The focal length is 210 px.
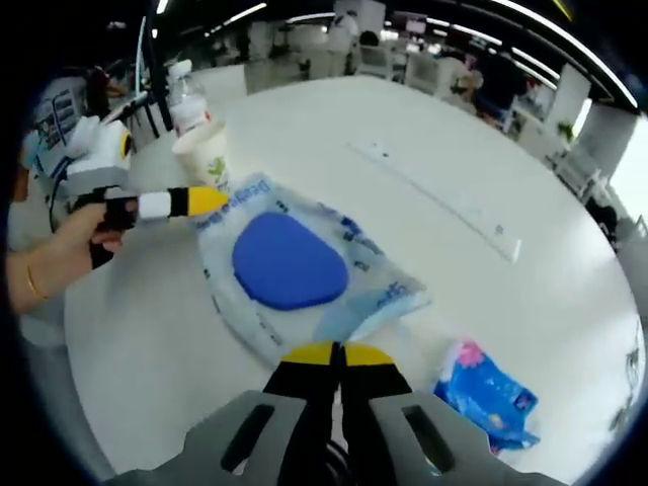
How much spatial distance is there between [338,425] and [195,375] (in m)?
0.12

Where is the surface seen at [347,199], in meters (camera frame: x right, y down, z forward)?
(0.014, -0.052, 0.238)

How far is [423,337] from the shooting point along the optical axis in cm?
15.3

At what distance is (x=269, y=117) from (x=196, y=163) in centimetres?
26.9

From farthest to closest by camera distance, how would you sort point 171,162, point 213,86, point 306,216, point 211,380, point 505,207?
point 213,86, point 171,162, point 505,207, point 306,216, point 211,380

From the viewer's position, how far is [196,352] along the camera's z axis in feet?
0.44

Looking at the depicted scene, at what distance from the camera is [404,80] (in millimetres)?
1959

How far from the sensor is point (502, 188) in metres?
0.29

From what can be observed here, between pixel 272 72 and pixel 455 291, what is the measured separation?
5101 mm

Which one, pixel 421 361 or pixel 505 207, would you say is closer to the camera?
pixel 421 361

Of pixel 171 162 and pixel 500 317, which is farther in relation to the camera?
pixel 171 162

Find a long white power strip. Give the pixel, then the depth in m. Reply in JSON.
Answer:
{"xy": [435, 197], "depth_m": 0.251}

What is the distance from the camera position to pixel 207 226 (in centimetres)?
19.6

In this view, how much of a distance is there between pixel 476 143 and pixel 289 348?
0.55m

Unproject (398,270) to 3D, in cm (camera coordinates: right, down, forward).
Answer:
(5.2, 2.0, 17.1)

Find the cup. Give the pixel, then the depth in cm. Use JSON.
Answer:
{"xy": [203, 152], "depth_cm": 17.5}

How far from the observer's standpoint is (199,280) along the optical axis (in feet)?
0.56

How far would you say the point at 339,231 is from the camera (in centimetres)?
19.1

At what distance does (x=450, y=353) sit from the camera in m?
0.13

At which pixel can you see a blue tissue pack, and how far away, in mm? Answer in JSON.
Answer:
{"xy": [486, 394], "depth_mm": 112}
